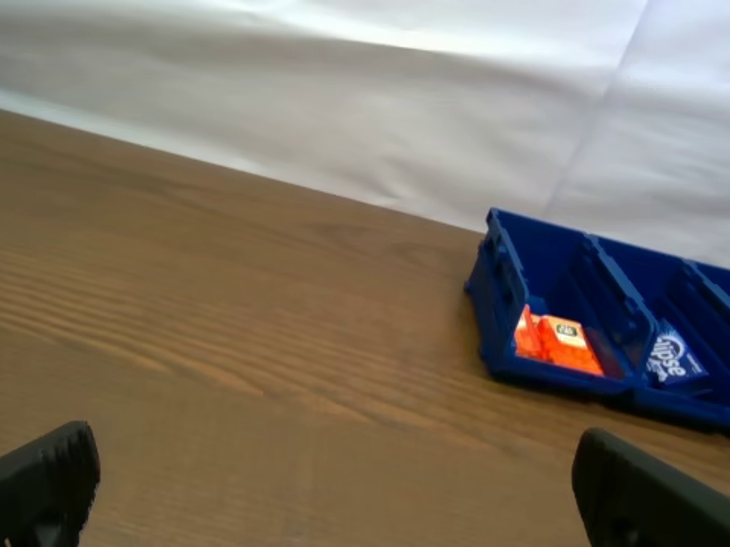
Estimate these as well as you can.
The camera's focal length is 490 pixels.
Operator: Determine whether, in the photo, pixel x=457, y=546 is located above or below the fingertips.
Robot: below
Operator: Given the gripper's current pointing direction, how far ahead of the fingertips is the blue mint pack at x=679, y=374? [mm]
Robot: 247
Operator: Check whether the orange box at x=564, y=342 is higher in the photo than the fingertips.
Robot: yes
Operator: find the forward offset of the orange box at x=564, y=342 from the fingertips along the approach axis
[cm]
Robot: 26.2
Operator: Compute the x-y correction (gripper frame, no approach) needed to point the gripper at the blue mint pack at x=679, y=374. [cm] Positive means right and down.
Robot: (+25.6, +16.2)
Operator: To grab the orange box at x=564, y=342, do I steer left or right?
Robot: right
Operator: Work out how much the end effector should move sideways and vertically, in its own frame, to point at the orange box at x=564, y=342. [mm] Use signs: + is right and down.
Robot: (+171, +146)
